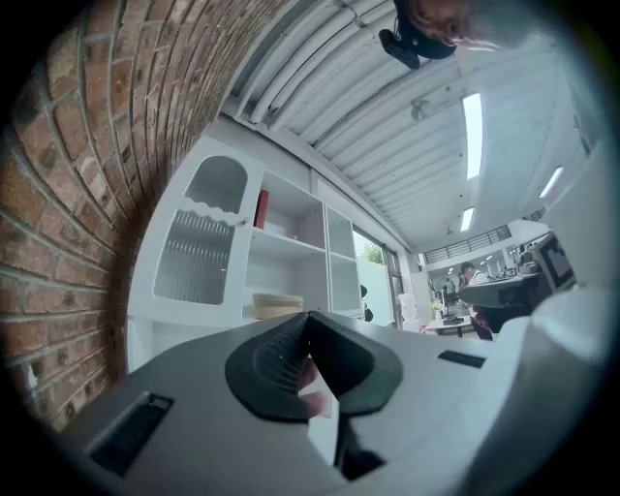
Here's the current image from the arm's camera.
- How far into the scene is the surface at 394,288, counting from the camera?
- 326.8 cm.
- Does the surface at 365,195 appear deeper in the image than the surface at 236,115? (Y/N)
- Y.
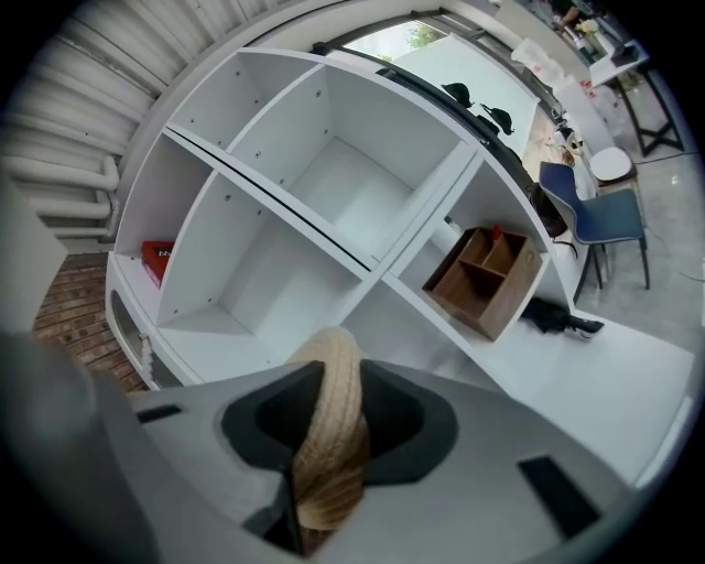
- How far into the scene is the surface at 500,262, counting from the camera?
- 26.8 cm.
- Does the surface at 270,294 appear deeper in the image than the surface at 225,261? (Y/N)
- Y.
